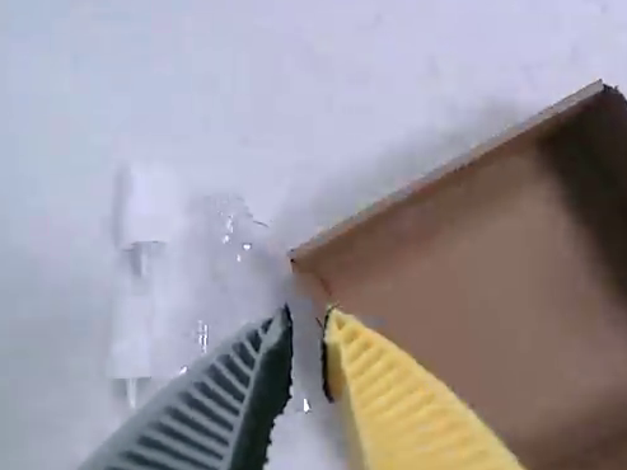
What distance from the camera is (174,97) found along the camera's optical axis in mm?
316

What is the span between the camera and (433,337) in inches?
11.39

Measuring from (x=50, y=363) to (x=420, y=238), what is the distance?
0.20 metres

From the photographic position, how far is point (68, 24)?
1.071ft

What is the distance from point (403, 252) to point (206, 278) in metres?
0.10

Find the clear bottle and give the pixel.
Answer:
(234, 230)

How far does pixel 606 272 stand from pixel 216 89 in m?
0.22

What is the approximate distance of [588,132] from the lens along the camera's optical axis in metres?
0.27

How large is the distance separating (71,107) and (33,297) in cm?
10.5

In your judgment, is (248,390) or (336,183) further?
(336,183)

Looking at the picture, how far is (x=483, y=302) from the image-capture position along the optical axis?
28.5cm

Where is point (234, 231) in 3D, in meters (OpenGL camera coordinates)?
(-0.042, 0.002, -0.305)

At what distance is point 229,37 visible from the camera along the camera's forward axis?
0.32 m

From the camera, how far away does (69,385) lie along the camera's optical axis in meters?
0.31

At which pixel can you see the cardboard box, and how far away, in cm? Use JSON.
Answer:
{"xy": [436, 177], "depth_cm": 25.2}

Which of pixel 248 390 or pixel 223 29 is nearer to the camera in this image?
pixel 248 390

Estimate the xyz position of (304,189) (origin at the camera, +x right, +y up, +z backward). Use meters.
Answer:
(-0.005, 0.024, -0.303)

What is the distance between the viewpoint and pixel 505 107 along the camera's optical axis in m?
0.29

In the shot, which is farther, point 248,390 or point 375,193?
point 375,193
